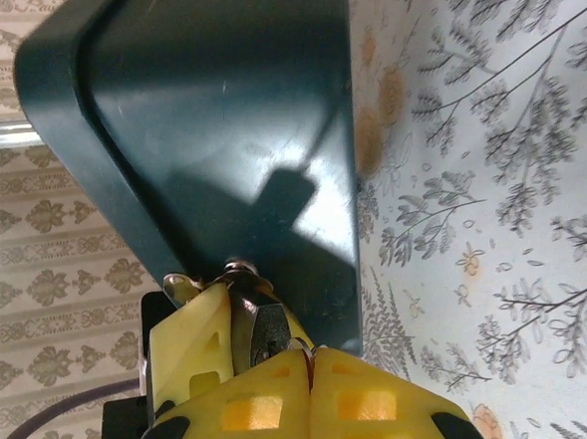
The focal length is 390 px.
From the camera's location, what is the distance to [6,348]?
0.70 metres

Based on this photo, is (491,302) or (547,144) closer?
(547,144)

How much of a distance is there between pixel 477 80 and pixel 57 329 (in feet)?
2.67

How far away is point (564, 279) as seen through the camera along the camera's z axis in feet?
0.37

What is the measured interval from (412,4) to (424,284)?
132 mm

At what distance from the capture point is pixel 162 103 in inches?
3.86

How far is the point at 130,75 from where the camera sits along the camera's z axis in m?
0.10

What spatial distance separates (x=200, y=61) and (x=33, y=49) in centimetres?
4.2

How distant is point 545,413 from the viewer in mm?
127

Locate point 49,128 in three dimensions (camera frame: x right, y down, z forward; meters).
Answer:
(-0.062, -0.023, 0.100)

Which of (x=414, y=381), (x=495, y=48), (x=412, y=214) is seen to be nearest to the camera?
(x=495, y=48)

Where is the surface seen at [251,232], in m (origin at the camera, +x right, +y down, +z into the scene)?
(-0.014, 0.004, 0.128)

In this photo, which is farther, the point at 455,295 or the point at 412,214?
the point at 412,214

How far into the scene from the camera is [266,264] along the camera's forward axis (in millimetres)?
139

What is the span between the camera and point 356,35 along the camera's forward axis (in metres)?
0.23

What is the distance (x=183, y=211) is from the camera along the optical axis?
12.1 centimetres

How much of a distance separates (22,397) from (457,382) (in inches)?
30.90

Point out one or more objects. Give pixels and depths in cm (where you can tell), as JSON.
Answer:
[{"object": "key", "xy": [306, 348]}, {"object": "small dark padlock", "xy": [265, 329], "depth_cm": 11.7}]
